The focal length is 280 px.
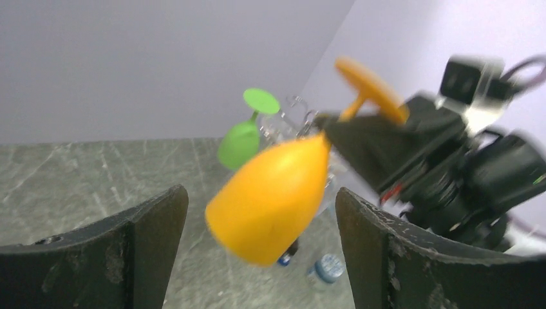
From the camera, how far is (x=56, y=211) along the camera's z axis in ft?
1.752

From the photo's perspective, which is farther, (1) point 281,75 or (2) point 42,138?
(1) point 281,75

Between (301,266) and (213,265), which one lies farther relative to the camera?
(301,266)

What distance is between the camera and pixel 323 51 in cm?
97.7

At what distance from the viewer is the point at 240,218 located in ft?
0.702

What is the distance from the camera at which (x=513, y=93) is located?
23.4 centimetres

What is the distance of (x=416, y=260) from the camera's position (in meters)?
0.066

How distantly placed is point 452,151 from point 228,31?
0.627m

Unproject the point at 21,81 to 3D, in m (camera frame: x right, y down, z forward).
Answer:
(-0.487, -0.145, 0.534)

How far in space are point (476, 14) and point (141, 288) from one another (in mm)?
894

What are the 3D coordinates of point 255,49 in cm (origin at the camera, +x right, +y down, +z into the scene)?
(-4.9, -30.9, 80.0)

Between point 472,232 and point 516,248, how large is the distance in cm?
8.2

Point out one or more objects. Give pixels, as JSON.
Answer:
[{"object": "orange wine glass", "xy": [273, 193]}]

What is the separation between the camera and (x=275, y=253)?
8.84 inches

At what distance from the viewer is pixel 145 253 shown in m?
0.099

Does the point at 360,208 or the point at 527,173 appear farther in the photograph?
the point at 527,173

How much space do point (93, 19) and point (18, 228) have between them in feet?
1.335

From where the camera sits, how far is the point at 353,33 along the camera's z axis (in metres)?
0.898
